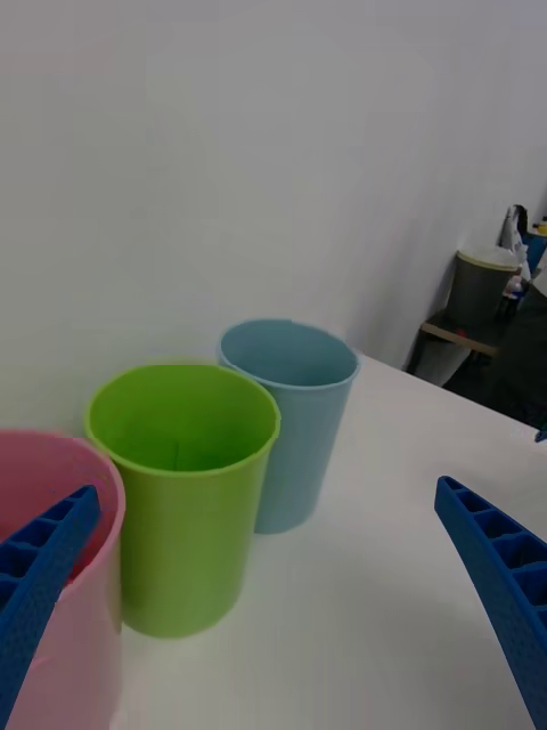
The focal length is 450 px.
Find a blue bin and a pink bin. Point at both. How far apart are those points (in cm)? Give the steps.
Blue bin: at (308, 437), depth ≈ 48.3 cm
Pink bin: at (76, 667), depth ≈ 27.8 cm
Difference in the image plane ≈ 19.7 cm
Depth difference = 48.3 - 27.8 = 20.5 cm
Total distance = √(difference in the image plane² + depth difference²) = √(19.7² + 20.5²) = 28.4 cm
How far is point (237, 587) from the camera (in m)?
0.457
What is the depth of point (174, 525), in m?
0.348
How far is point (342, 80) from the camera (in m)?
0.651
